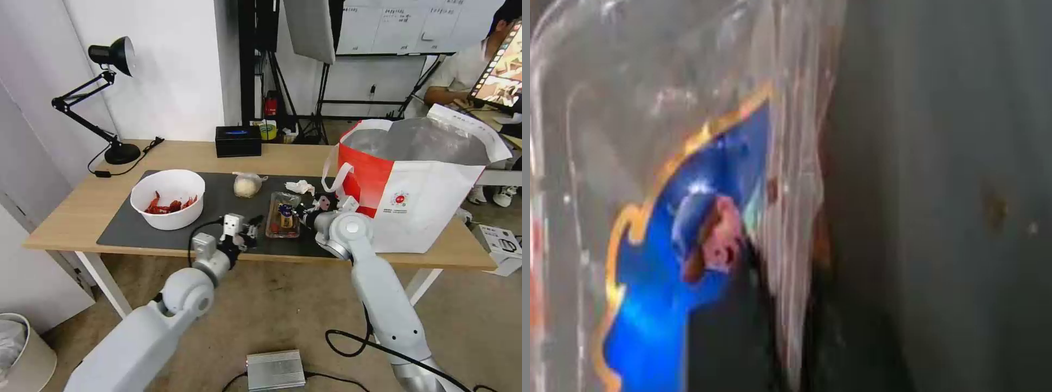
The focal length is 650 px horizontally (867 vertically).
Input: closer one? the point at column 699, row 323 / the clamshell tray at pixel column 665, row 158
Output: the point at column 699, row 323
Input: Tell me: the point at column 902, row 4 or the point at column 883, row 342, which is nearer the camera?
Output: the point at column 883, row 342
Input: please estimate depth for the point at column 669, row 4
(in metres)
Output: about 0.158 metres
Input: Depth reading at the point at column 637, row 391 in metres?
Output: about 0.138 metres
